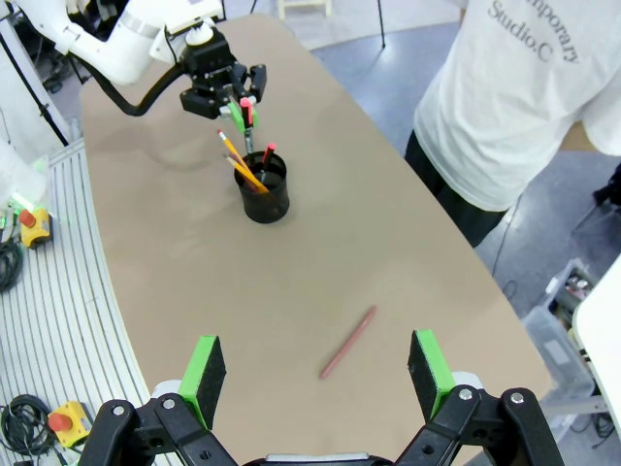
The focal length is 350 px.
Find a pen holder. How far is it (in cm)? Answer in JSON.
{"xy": [264, 208], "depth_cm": 56.8}
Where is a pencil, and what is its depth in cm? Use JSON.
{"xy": [372, 311], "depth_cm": 54.1}
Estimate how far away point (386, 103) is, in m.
2.04
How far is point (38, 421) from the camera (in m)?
0.53
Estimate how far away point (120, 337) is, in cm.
64.6
